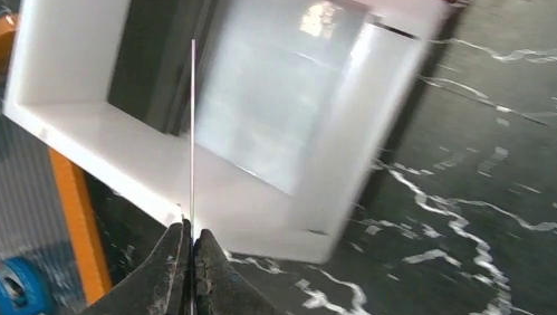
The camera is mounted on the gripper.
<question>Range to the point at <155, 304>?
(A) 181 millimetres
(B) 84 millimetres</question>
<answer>B</answer>
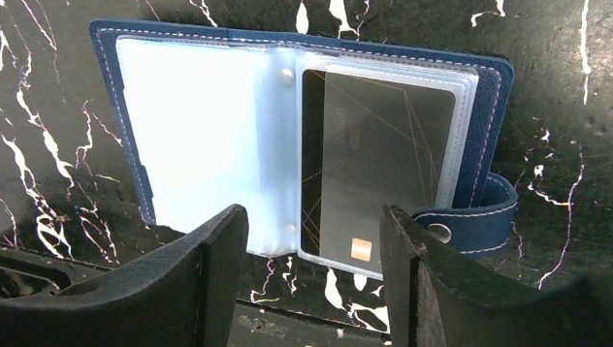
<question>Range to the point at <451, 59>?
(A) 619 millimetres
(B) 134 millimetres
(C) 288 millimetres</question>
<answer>B</answer>
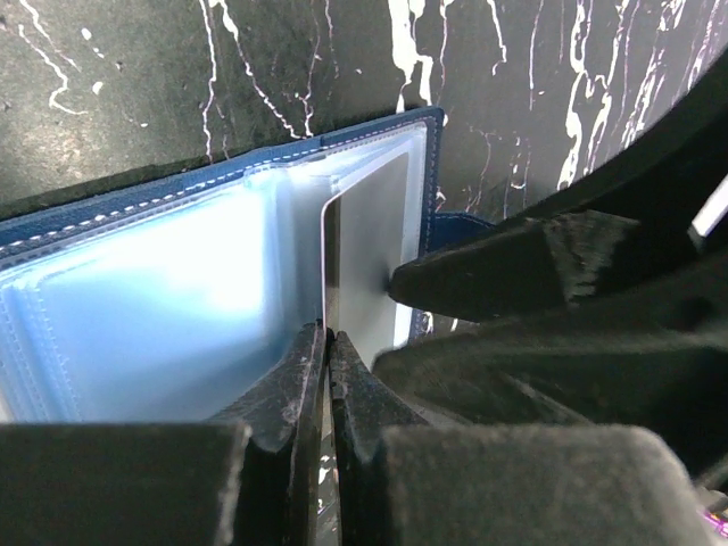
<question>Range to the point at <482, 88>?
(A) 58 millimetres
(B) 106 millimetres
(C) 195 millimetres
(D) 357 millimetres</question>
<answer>C</answer>
